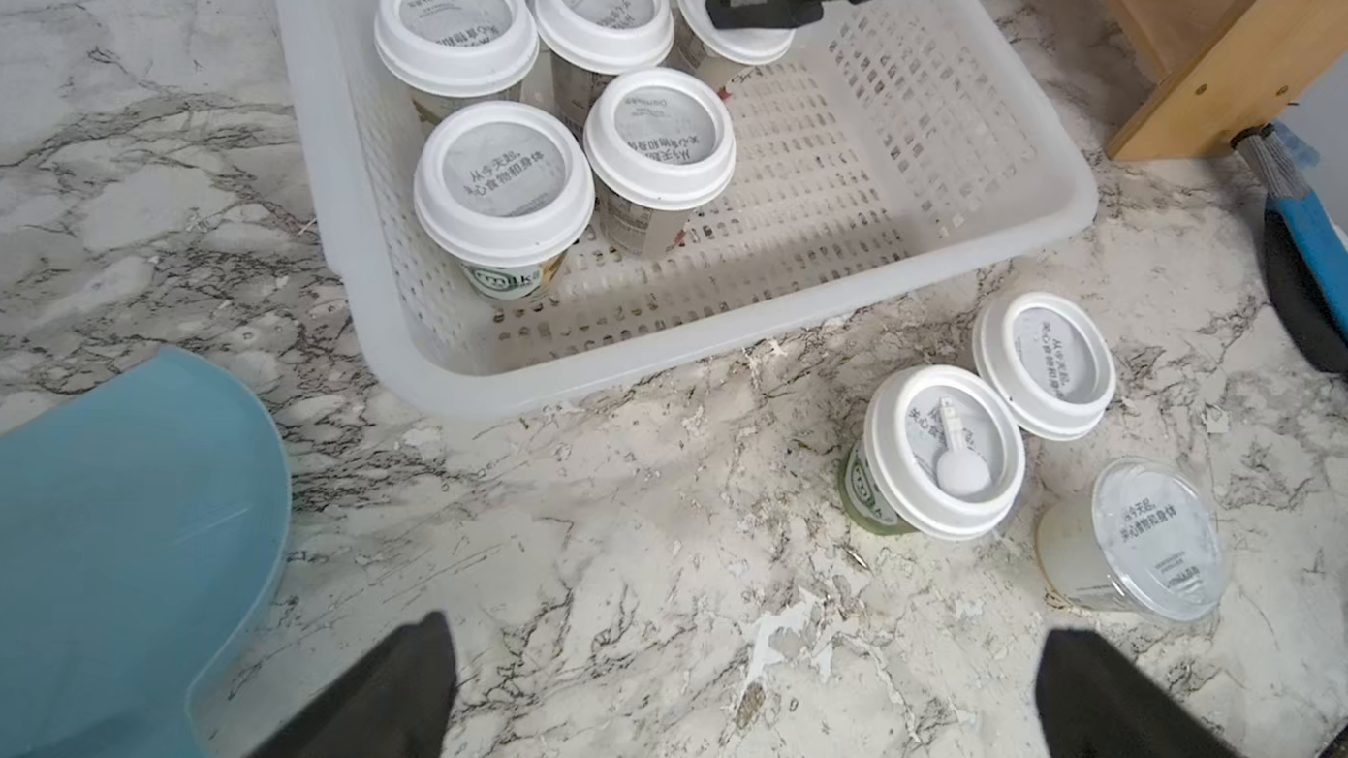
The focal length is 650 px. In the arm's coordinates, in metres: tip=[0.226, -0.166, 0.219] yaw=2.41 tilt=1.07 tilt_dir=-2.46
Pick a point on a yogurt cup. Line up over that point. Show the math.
Yogurt cup: pixel (505, 182)
Spot straight below the gripper: (600, 710)
Gap right in the picture ≈ -0.067 m
Gap up in the picture ≈ 0.166 m
Picture right, in the arm's axes = (cos(yaw), sin(yaw)) = (cos(2.41), sin(2.41)) = (-0.744, 0.668)
Picture up, in the arm's axes = (-sin(yaw), cos(yaw)) = (-0.668, -0.744)
Move = gap right × picture right + gap up × picture up = -0.067 × (-0.744, 0.668) + 0.166 × (-0.668, -0.744) = (-0.061, -0.168) m
Goal = tip + move = (0.226, -0.166) + (-0.061, -0.168) = (0.165, -0.334) m
Length of the move = √((-0.061)² + (-0.168)²) = 0.179 m
Lined up before the move (within 0.02 m)? 0.179 ≥ 0.02, so no
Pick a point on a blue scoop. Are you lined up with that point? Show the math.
Blue scoop: pixel (27, 602)
Spot straight below the gripper: (600, 710)
Gap right in the picture ≈ -0.203 m
Gap up in the picture ≈ 0.029 m
Picture right, in the arm's axes = (cos(yaw), sin(yaw)) = (cos(2.41), sin(2.41)) = (-0.744, 0.668)
Picture up, in the arm's axes = (-sin(yaw), cos(yaw)) = (-0.668, -0.744)
Move = gap right × picture right + gap up × picture up = -0.203 × (-0.744, 0.668) + 0.029 × (-0.668, -0.744) = (0.132, -0.157) m
Goal = tip + move = (0.226, -0.166) + (0.132, -0.157) = (0.358, -0.323) m
Length of the move = √(0.132² + (-0.157)²) = 0.205 m
Lined up (within 0.02 m)? 0.205 ≥ 0.02, so no
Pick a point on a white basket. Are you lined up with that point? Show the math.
White basket: pixel (912, 170)
Spot straight below the gripper: (600, 710)
Gap right in the picture ≈ 0.156 m
Gap up in the picture ≈ 0.271 m
Picture right, in the arm's axes = (cos(yaw), sin(yaw)) = (cos(2.41), sin(2.41)) = (-0.744, 0.668)
Picture up, in the arm's axes = (-sin(yaw), cos(yaw)) = (-0.668, -0.744)
Move = gap right × picture right + gap up × picture up = 0.156 × (-0.744, 0.668) + 0.271 × (-0.668, -0.744) = (-0.297, -0.097) m
Goal = tip + move = (0.226, -0.166) + (-0.297, -0.097) = (-0.071, -0.263) m
Length of the move = √((-0.297)² + (-0.097)²) = 0.312 m
Lined up (within 0.02 m)? 0.312 ≥ 0.02, so no
